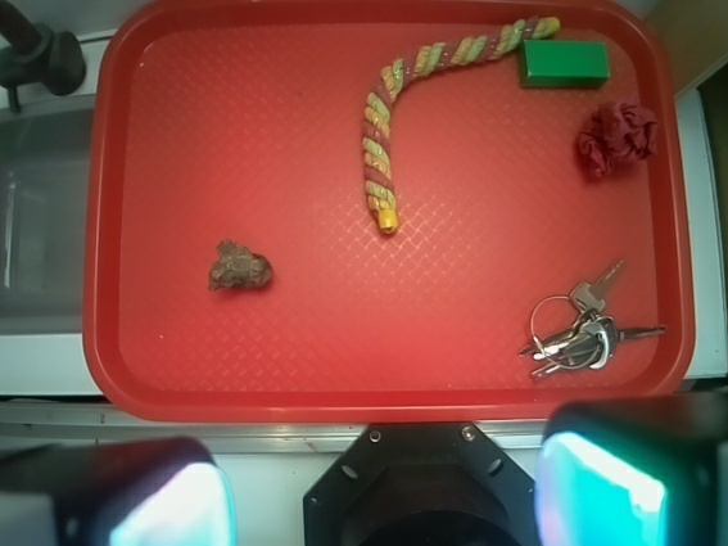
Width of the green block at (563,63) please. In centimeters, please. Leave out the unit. 3.3
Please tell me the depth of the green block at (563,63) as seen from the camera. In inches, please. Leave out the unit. 11.4
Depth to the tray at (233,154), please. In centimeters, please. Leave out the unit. 29.0
